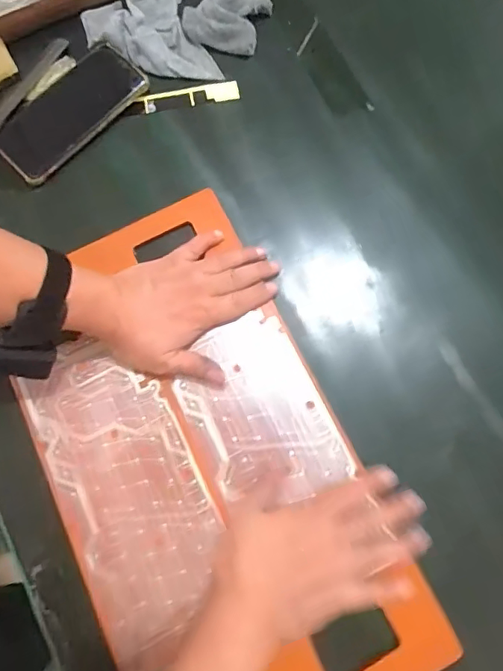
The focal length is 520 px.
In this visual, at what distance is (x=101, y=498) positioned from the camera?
45.7 cm

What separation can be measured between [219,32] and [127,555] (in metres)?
0.506

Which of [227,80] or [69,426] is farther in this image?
[227,80]

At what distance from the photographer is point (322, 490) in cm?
45.3

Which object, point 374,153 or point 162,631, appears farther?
point 374,153

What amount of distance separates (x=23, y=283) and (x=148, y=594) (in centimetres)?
26.3

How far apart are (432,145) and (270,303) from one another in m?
0.237

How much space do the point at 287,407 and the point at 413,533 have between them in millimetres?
138

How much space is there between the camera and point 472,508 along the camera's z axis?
0.531 m

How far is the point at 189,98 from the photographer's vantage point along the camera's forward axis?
1.714 ft

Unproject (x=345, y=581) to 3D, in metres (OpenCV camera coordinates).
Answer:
(0.072, 0.183, 0.423)

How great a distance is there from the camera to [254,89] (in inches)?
20.43

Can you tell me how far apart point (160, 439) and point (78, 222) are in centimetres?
22.1

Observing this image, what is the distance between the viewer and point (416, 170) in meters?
0.506

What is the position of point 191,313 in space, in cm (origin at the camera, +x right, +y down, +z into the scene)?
(-5.2, -2.1, 44.9)

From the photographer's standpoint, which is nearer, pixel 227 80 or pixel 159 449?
pixel 159 449

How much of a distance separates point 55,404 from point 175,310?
0.135m

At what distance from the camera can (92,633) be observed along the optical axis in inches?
17.77

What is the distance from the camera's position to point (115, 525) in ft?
1.491

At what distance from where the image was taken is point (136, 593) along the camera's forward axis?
17.55 inches

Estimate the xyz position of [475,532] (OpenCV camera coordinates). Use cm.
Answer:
(21.7, 18.6, 52.8)
